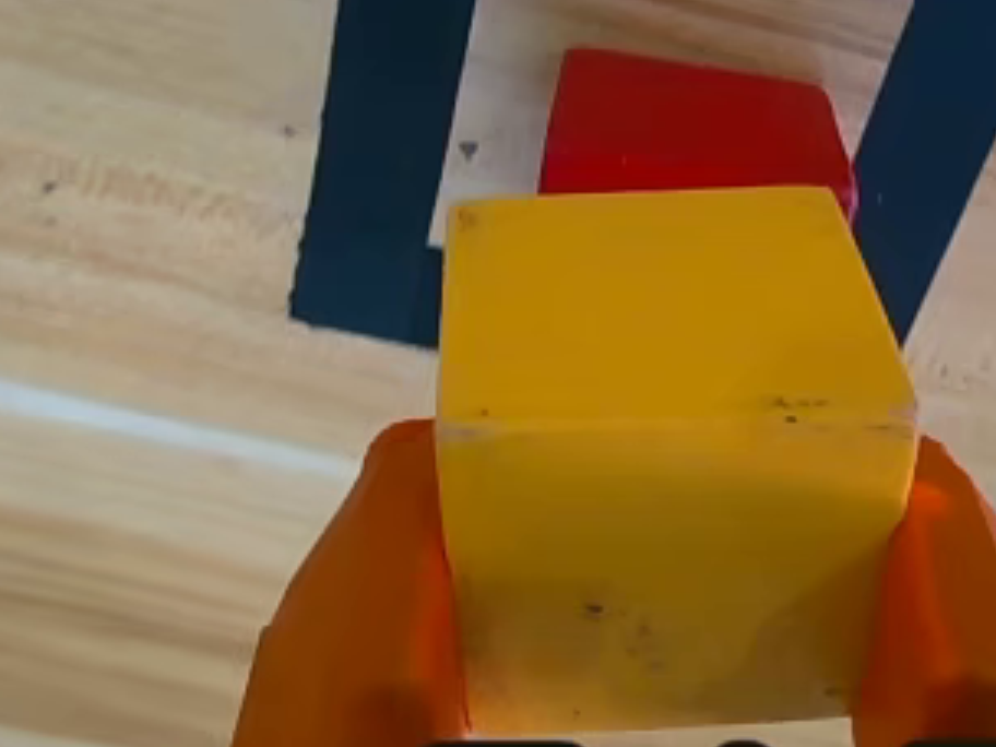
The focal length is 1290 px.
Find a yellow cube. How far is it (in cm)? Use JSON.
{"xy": [666, 447], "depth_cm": 11.2}
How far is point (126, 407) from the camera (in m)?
0.231
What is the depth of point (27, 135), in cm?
20.4
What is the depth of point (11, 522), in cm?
24.6
